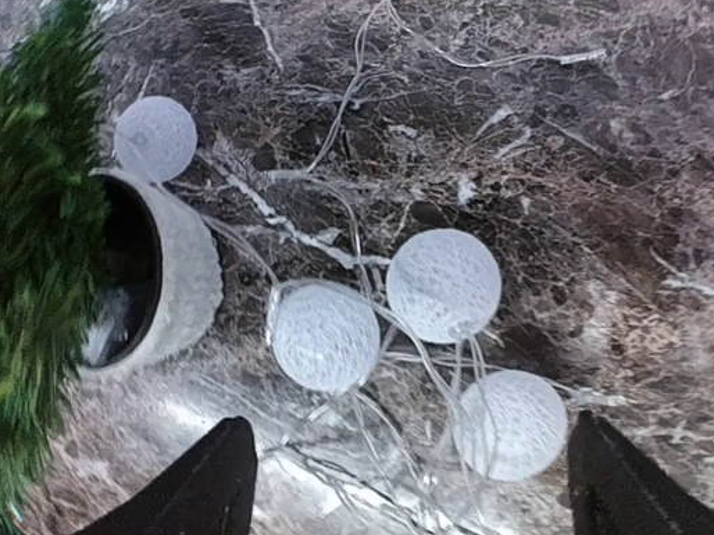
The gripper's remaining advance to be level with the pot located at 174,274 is 10.0 cm.
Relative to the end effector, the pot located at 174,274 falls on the left.
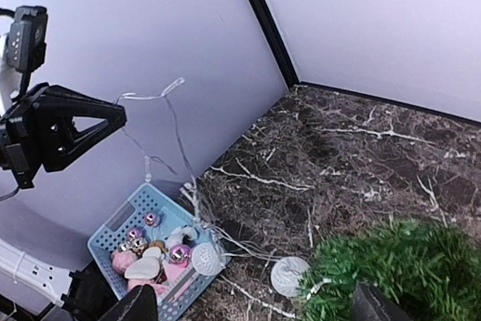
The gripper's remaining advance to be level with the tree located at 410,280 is 5.1 cm.
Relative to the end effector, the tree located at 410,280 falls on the right.
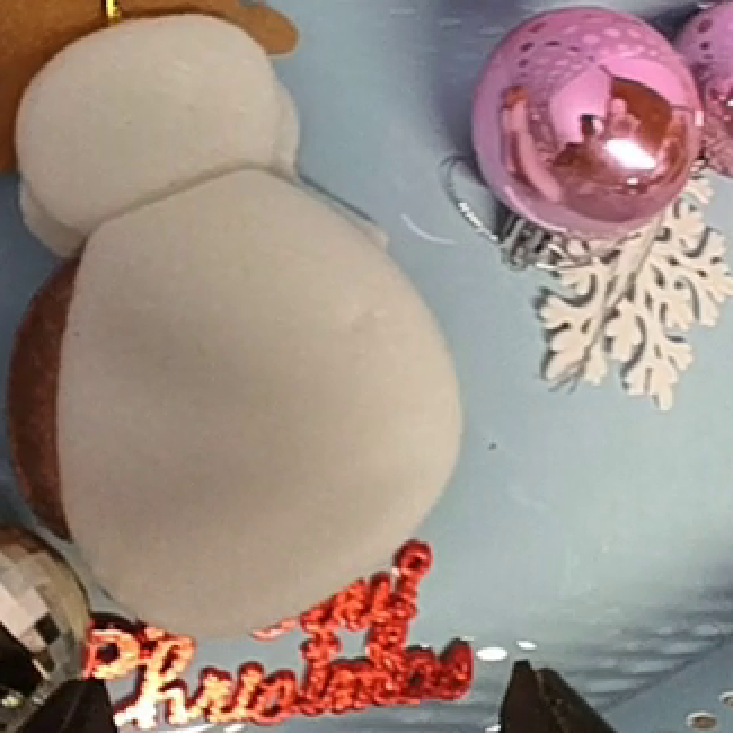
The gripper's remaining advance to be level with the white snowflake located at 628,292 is 10.5 cm.
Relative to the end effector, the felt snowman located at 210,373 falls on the left.
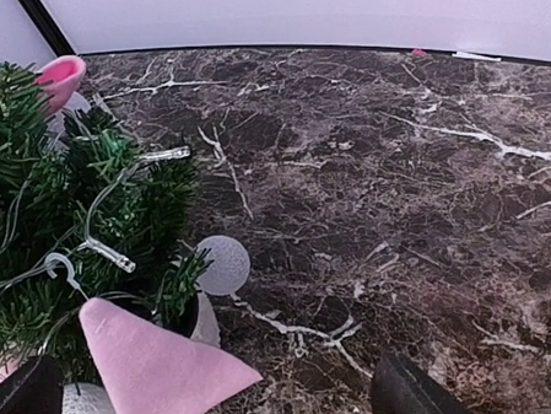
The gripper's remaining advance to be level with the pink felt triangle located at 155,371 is 5.9 cm.
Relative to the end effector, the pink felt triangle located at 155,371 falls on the left.
